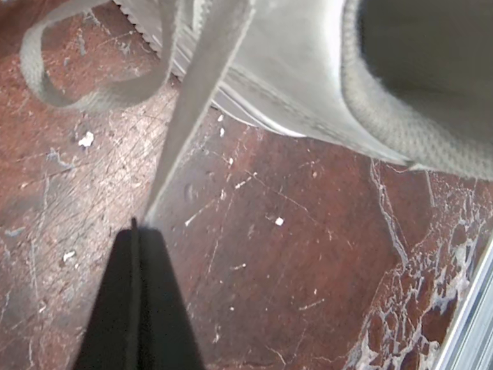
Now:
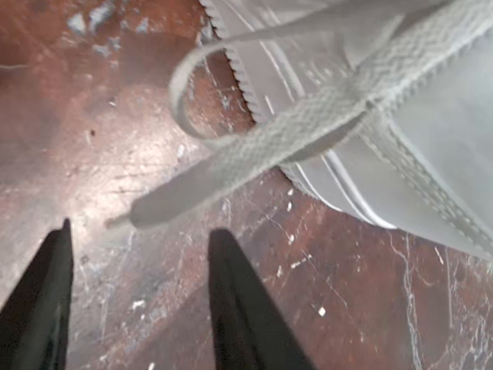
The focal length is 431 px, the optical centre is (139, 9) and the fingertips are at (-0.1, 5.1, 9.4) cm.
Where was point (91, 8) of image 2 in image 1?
out of view
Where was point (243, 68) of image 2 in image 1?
[130, 11]
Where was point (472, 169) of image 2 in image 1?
[291, 80]
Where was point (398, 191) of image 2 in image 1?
[271, 107]
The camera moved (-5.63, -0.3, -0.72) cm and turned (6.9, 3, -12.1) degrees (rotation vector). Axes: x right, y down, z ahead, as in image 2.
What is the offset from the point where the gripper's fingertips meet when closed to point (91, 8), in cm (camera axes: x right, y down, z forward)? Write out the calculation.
Same point in image 1: out of view, so can't triangulate
Depth ≈ 15.0 cm
Right of the camera = (x - centre x) × depth / focal length = (91 - 139) × 15.0 / 431 = -1.7 cm
Down from the camera = (y - centre y) × depth / focal length = (8 - 9) × 15.0 / 431 = 0.0 cm
From the fingertips = (right, down, depth) - fingertips = (-1.7, 0.0, 15.0) - (-0.1, 5.1, 9.4) = (-1.6, -5.1, 5.6) cm
Between the fingers? no
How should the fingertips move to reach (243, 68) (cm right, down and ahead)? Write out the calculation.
Same point in image 1: (130, 11)
Lens distortion: small
Corrected for the turn = (130, 11) rotated by (-6.9, -3, 12.1) degrees = (102, 59)
Disparity in x = 102 - 243 = -141 px
Pixels from centre = 102 - 139 = -37 px
Depth = (focal length × move right - pixels from centre × move ahead) / disparity = (431 × (-5.63) - (-37) × (-0.72)) / (-141) = (-2426.53 - 26.64) / (-141) = -2453.17 / (-141) = 17.4 cm
Right of the camera ≈ 4.2 cm
Down from the camera ≈ 2.2 cm
From the fingertips = (right, down, depth) - fingertips = (4.2, 2.2, 17.4) - (-0.1, 5.1, 9.4) = (4.3, -2.9, 8.0) cm
Between the fingers? no
